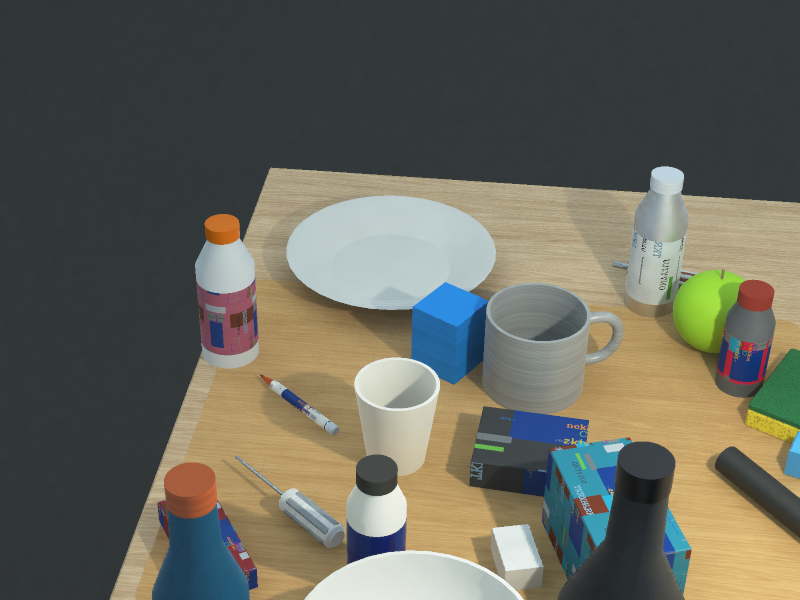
> Compute the depth of the screwdriver at <306, 514> in camera coordinates. Round it. Don't use digits.
one hundred nine centimetres
> Calculate the distance from the bottle at <657, 246> to the screwdriver at <306, 514>. Round it. Don't use digits.
forty-four centimetres
> Is the mug at <540, 363> at a shallower depth than the point at <748, 253>? Write 1 for yes and 0 for no.
1
> What is the depth value of the point at <408, 171>? Round it. Don't use digits.
two hundred eighty-one centimetres
> How far apart, point to point, are the mug at <540, 363> and the point at <74, 65>? Round it. Don't use digits.
two hundred twenty-five centimetres
> How far into the scene is the bottle at <657, 246>, counting from the camera? Round it. Don't use digits.
one hundred thirty-one centimetres
